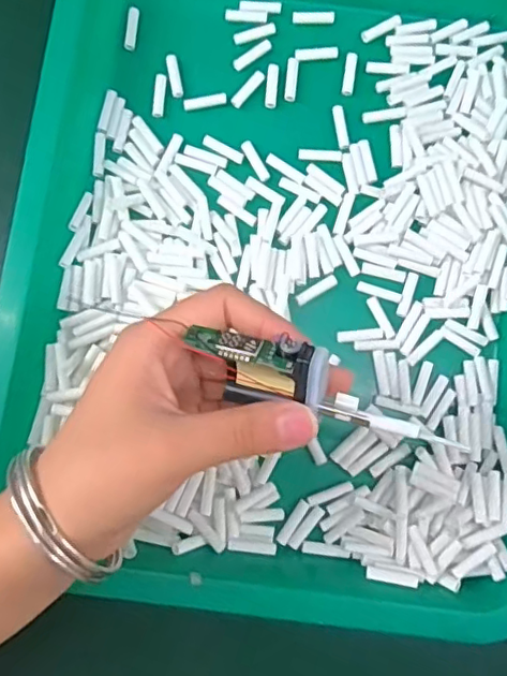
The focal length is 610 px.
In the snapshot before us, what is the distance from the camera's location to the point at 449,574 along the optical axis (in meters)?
0.277

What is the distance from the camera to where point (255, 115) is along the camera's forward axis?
319 millimetres

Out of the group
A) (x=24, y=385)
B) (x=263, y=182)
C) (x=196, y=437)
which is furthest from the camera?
(x=263, y=182)

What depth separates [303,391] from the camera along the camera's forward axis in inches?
8.20

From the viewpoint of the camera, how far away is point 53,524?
20.8 centimetres

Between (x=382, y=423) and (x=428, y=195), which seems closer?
(x=382, y=423)

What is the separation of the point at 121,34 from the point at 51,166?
3.56 inches

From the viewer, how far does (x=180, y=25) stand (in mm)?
322

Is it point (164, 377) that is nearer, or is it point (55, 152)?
point (164, 377)

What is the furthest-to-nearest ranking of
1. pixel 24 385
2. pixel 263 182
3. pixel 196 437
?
pixel 263 182, pixel 24 385, pixel 196 437

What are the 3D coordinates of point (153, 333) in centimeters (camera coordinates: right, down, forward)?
(-3.6, -0.2, 22.2)

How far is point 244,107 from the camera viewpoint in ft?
1.048

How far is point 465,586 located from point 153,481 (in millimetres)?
160

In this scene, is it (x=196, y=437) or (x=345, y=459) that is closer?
(x=196, y=437)

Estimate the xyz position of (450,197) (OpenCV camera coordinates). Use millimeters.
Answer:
(100, -71, 305)

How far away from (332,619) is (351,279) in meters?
0.158

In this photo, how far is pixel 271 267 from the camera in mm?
304

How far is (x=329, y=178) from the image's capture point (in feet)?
1.029

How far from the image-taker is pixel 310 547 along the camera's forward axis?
0.292 metres

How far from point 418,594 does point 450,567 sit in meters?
0.019

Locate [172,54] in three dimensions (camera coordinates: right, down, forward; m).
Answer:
(-0.043, -0.151, 0.321)

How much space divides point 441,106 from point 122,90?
0.169 meters

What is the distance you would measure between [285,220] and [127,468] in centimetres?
16.0
